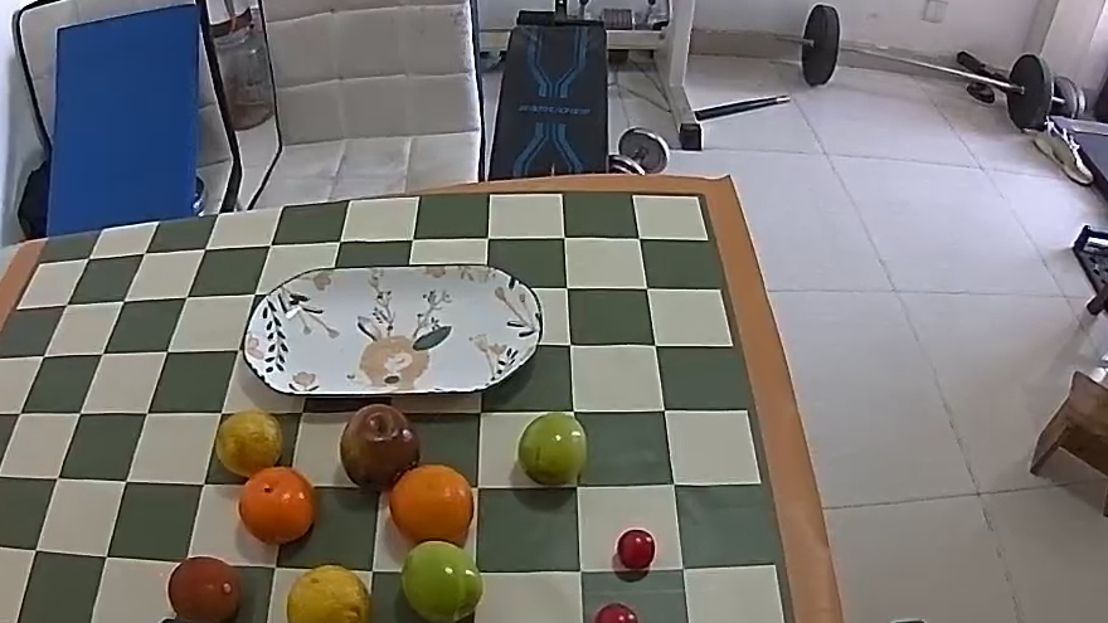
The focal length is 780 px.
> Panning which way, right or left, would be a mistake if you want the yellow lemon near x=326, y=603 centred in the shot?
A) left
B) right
B
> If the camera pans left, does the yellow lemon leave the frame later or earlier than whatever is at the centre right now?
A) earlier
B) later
B
